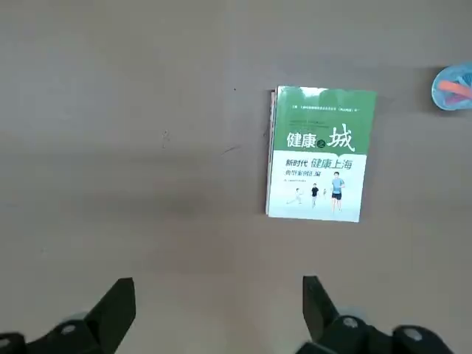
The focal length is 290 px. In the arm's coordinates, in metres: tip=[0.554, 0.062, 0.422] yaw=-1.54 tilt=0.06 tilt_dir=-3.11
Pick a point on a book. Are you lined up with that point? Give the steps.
Book: at (320, 125)
Where the gripper would land: (233, 168)
Gap right in the picture ≈ 0.157 m
Gap up in the picture ≈ 0.082 m
Picture right, in the arm's axes = (cos(yaw), sin(yaw)) = (cos(-1.54), sin(-1.54)) = (0.031, -1.000)
Picture up, in the arm's axes = (-sin(yaw), cos(yaw)) = (1.000, 0.031)
Move = gap right × picture right + gap up × picture up = 0.157 × (0.031, -1.000) + 0.082 × (1.000, 0.031) = (0.087, -0.154) m
New position = tip + move = (0.554, 0.062) + (0.087, -0.154) = (0.641, -0.092) m
Length of the move = √(0.087² + (-0.154)²) = 0.177 m
Lined up (within 0.02 m)? 0.177 ≥ 0.02, so no
